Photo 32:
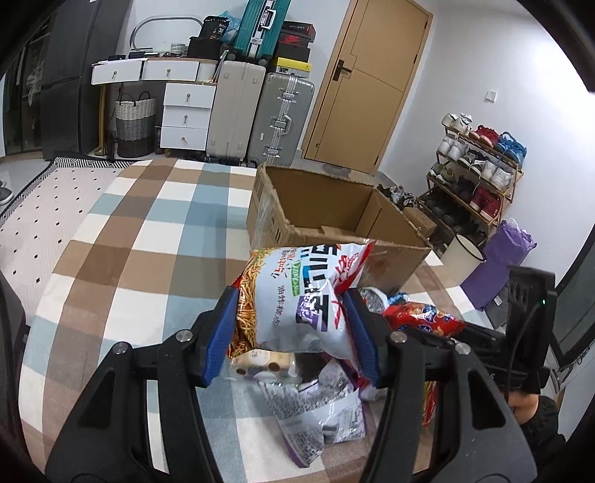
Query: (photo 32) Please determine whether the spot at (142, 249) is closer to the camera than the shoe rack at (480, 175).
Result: Yes.
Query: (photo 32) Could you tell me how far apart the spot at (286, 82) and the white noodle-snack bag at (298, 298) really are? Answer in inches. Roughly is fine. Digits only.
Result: 72
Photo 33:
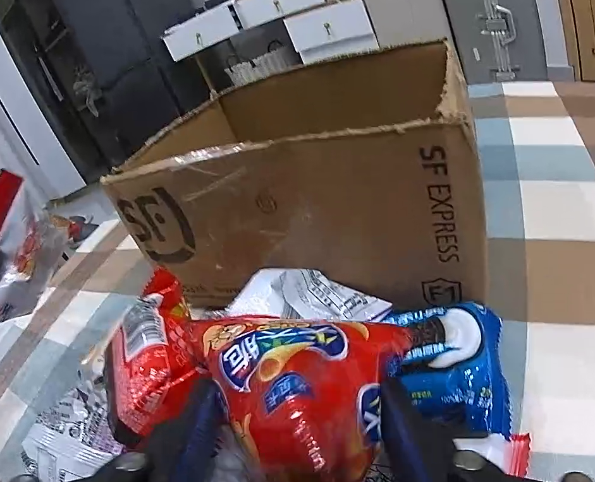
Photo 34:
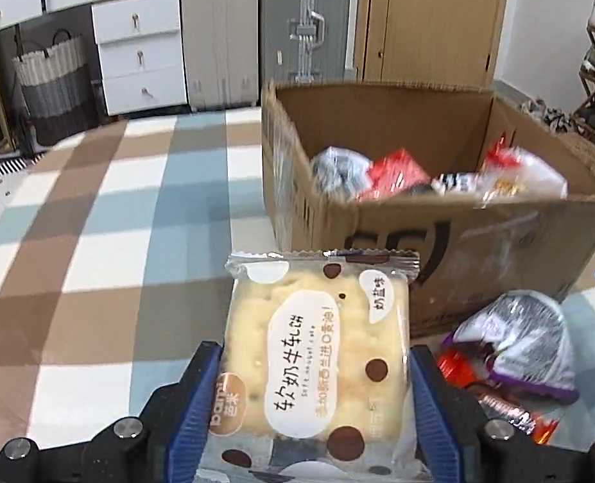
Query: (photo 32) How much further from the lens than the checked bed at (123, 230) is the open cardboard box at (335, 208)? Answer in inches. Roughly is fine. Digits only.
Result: 5
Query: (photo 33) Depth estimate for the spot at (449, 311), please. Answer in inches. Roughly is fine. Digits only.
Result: 6
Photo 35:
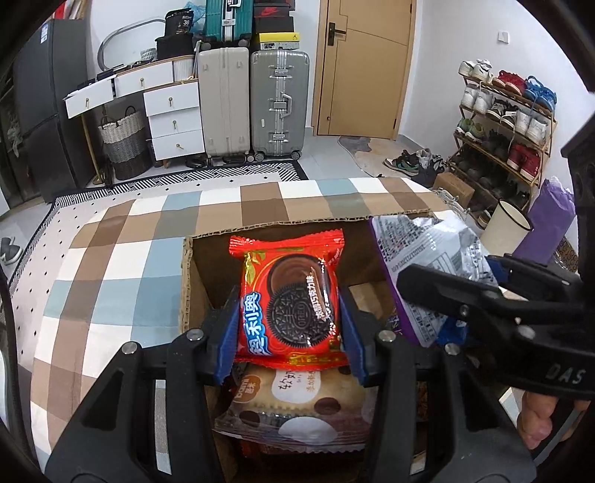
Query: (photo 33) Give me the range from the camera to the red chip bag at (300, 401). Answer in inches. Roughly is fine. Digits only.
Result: 4
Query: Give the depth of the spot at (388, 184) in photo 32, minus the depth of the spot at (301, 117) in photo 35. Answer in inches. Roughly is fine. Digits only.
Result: 59
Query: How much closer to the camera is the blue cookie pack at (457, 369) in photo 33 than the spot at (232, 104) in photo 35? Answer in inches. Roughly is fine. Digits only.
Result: 47
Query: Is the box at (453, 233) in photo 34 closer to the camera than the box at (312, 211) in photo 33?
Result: No.
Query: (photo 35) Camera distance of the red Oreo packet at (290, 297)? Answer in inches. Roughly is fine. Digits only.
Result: 4
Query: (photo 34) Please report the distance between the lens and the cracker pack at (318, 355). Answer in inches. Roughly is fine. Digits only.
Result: 4
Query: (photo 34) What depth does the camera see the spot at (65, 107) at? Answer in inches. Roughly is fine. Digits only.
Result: 66
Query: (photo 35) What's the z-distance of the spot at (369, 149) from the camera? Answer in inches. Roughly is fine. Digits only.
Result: 87
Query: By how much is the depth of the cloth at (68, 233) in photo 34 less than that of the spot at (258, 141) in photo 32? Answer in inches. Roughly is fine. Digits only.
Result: 54
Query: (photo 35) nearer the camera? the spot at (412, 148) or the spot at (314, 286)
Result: spot at (314, 286)
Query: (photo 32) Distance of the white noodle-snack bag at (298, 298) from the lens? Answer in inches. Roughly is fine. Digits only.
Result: 4
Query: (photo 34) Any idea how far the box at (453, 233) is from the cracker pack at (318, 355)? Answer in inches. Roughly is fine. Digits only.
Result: 5
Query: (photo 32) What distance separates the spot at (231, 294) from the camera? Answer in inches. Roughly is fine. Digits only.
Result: 4
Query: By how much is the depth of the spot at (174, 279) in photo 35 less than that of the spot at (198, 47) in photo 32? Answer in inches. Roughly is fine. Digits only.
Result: 33
